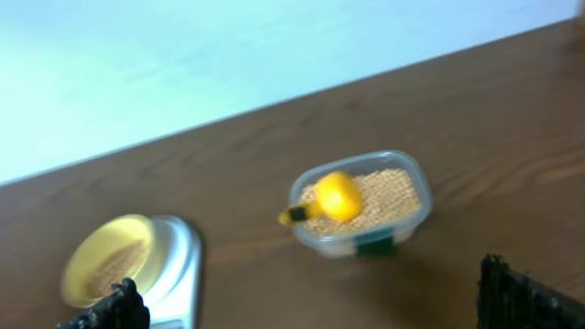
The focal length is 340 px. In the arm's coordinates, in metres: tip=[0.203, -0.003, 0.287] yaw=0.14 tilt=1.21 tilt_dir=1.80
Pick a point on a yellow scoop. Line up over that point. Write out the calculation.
Yellow scoop: pixel (337, 203)
Where the gripper would land: below the image
Error right in the image ≈ -0.006 m
Error up in the image ≈ 0.219 m
Image right, in the arm's axes = (cos(yaw), sin(yaw)) = (cos(0.14), sin(0.14)) = (0.990, 0.140)
Image up, in the arm's axes = (-sin(yaw), cos(yaw)) = (-0.140, 0.990)
Move = error right · image right + error up · image up = -0.006 · (0.990, 0.140) + 0.219 · (-0.140, 0.990) = (-0.037, 0.216) m
Target = tip + move = (0.203, -0.003) + (-0.037, 0.216) = (0.166, 0.213) m
Distance to move = √((-0.037)² + 0.216²) = 0.219 m
Lined up already (within 0.02 m)? 0.219 ≥ 0.02, so no
